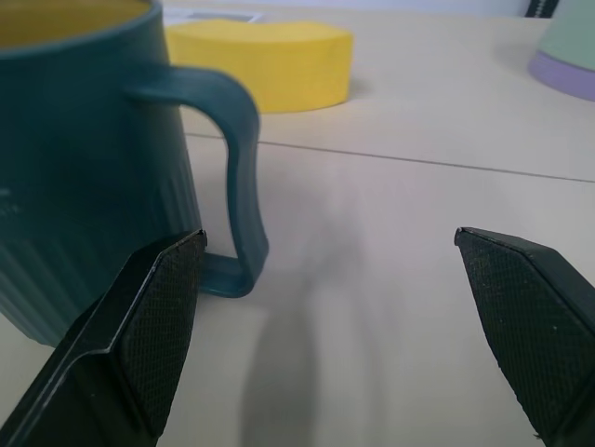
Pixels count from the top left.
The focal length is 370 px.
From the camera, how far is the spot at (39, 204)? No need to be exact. 8 cm.
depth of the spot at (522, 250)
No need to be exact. 7 cm.
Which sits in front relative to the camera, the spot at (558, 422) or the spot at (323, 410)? The spot at (558, 422).
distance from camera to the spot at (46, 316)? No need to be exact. 11 cm.
